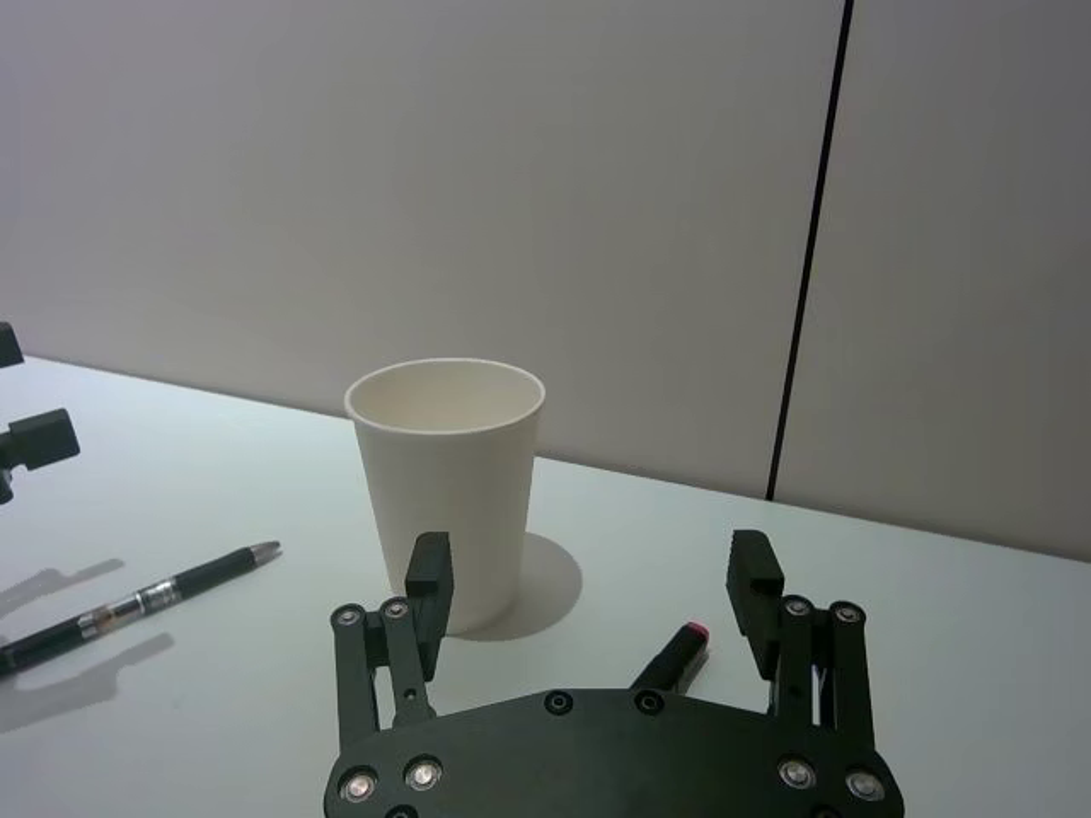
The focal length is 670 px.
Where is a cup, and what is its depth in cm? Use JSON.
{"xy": [418, 459], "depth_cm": 26.9}
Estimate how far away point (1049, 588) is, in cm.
36.8
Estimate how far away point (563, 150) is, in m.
0.404
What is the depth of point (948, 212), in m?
0.343
